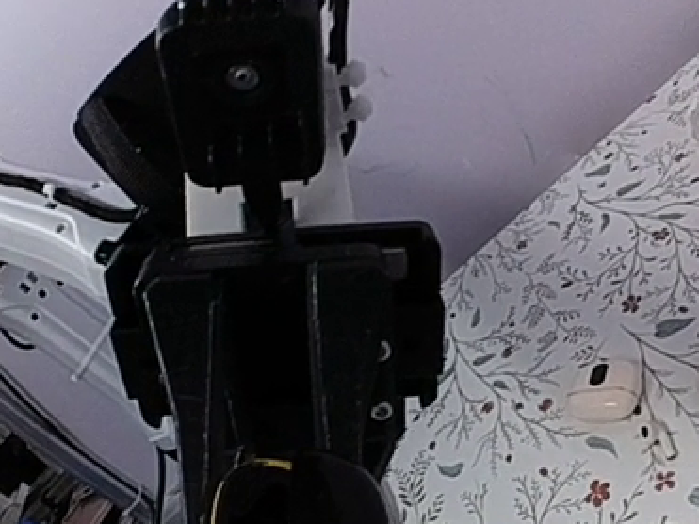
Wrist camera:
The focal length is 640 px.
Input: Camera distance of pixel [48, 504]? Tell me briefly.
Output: Around 1.123 m.
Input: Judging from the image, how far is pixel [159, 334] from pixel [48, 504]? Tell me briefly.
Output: ~1.205 m
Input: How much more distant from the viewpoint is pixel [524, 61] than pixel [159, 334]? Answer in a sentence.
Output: Pixel [524, 61] is 0.545 m farther back.
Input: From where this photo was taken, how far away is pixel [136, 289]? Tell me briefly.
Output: 0.171 m, roughly.
